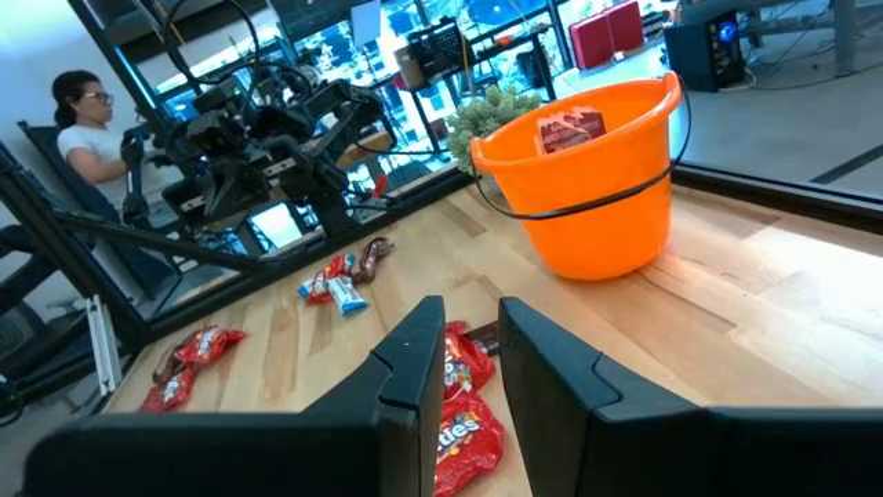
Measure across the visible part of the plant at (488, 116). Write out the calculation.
True size: about 12.2 cm
Edge pixels: (452, 154), (515, 89)
Apparent size = sqrt((515 - 452)^2 + (154 - 89)^2) = 91 px
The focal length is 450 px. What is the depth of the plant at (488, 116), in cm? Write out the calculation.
Distance from the camera = focal length * true size / apparent size = 450 * 12.2 / 91 = 60.3 cm
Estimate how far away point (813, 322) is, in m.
0.27
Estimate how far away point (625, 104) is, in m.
0.40
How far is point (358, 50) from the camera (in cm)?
364.8
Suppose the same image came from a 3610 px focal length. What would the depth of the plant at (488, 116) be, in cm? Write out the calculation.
Distance from the camera = focal length * true size / apparent size = 3610 * 12.2 / 91 = 484.0 cm
